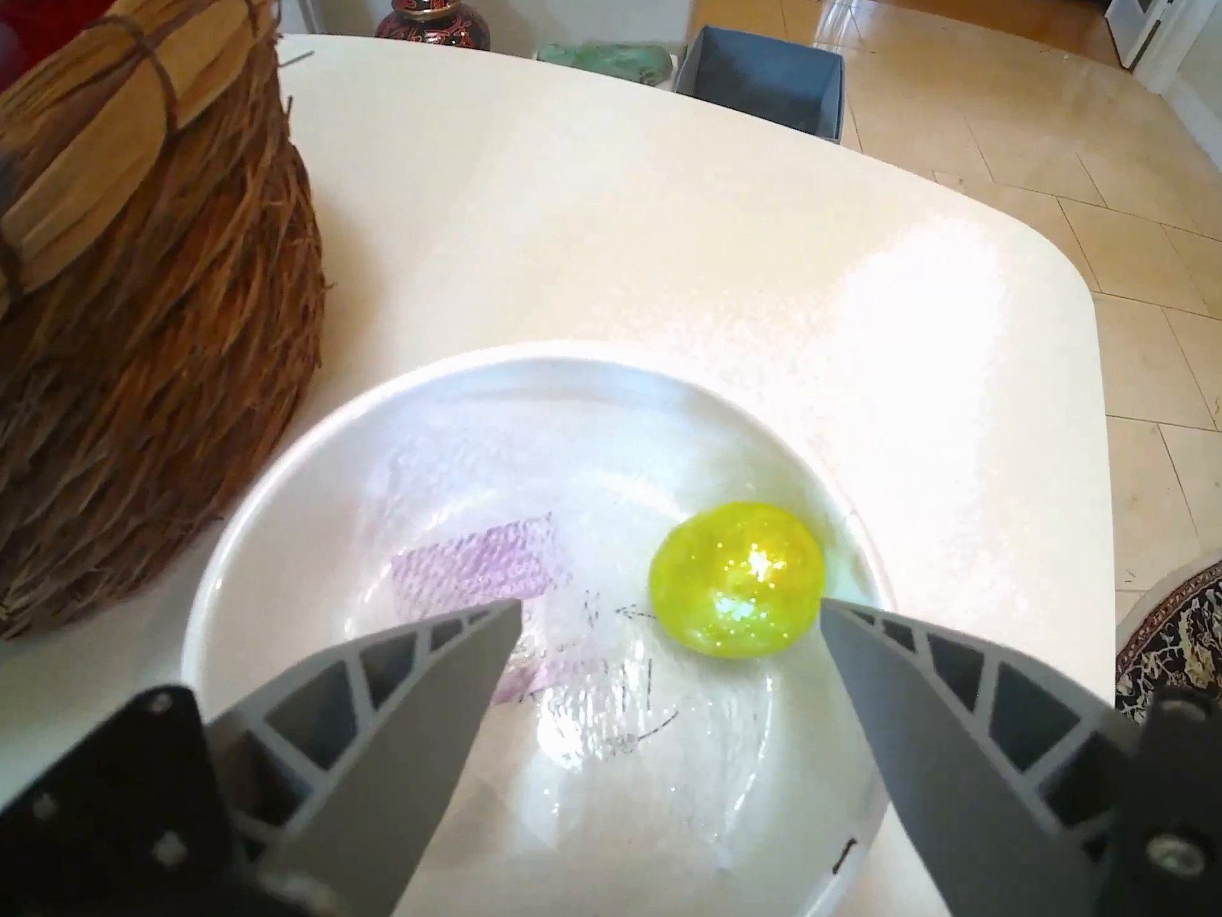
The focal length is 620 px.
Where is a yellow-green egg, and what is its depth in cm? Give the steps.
Location: (738, 579)
Edge pixels: (649, 580), (825, 580)
Apparent size = 825 - 649 = 176 px
Actual size ≈ 3.9 cm
Depth = focal length * actual size / apparent size = 620 * 3.9 / 176 = 13.7 cm
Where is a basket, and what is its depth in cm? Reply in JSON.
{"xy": [90, 361], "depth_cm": 10.2}
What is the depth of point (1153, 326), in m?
1.45
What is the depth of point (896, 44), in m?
2.13
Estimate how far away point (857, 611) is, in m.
0.11
